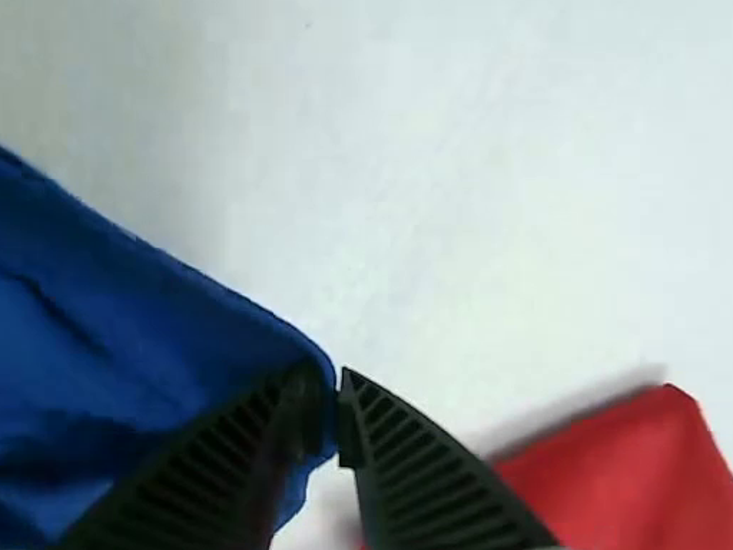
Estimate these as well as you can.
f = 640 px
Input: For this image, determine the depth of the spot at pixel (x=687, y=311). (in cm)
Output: about 25.1 centimetres
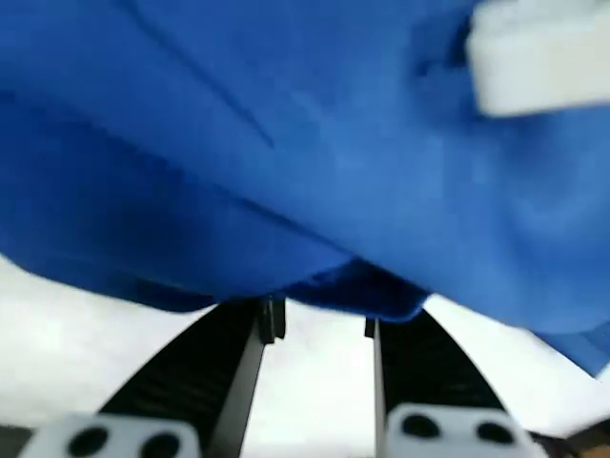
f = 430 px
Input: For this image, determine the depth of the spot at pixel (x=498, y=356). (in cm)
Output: about 18.2 centimetres
